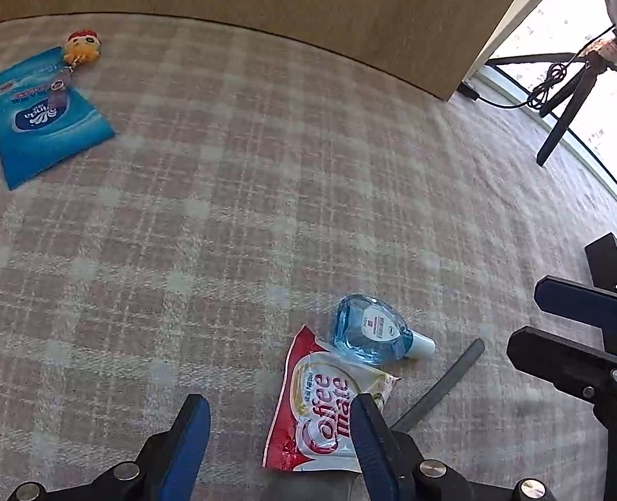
the spot at x=310, y=241 distance from viewpoint (millimeters) = 174
the spot at x=280, y=443 vs the spot at x=426, y=425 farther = spot at x=426, y=425
the spot at x=425, y=467 range from camera (millimeters) = 69
line length the spot at x=310, y=241 to the spot at x=560, y=353 (millimeters) = 124
the spot at x=346, y=38 depth (millimeters) = 267
lens-to-spot at x=343, y=333 distance (millimeters) = 150
